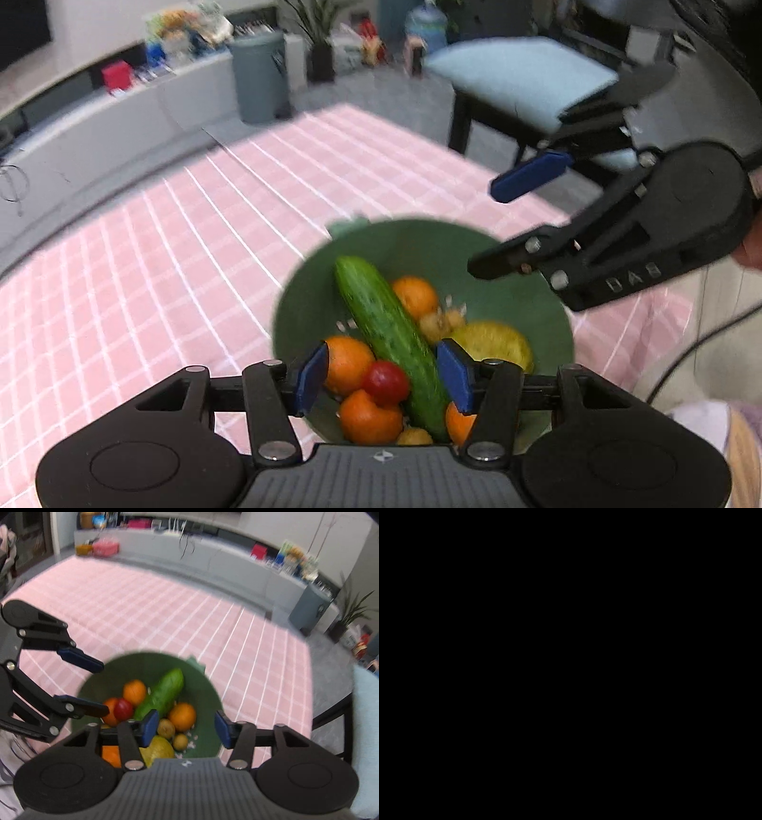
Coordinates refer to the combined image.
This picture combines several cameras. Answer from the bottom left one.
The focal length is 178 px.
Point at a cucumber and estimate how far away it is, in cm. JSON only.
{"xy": [163, 695], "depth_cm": 24.2}
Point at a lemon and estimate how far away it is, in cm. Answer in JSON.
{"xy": [158, 750], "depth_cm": 19.6}
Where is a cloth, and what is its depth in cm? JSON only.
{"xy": [142, 607], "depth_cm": 43.7}
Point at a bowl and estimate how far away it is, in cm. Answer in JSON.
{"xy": [209, 697], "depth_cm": 24.2}
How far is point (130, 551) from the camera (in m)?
1.60
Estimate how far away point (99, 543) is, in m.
1.47
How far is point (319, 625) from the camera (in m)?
1.31
